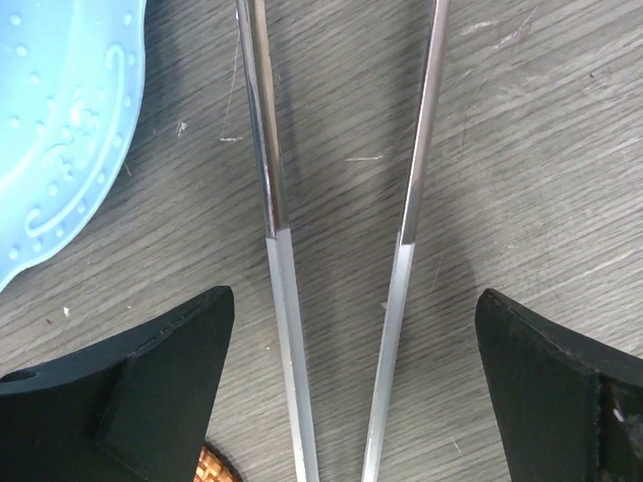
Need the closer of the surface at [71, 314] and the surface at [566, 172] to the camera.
The surface at [566, 172].

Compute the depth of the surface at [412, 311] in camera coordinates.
15.9cm.

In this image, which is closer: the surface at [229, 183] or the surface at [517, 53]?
The surface at [517, 53].

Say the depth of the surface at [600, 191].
14.1cm.

